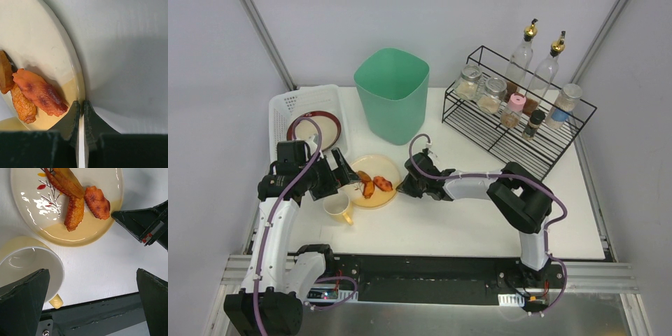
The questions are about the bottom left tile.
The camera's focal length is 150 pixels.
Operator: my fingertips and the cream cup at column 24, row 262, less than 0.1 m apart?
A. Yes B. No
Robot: B.
